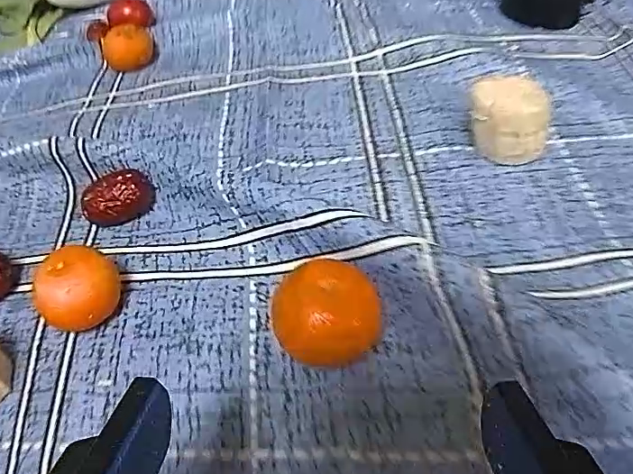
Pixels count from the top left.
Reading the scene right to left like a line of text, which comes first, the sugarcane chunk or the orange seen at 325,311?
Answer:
The sugarcane chunk
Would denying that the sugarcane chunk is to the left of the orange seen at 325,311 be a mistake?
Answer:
No
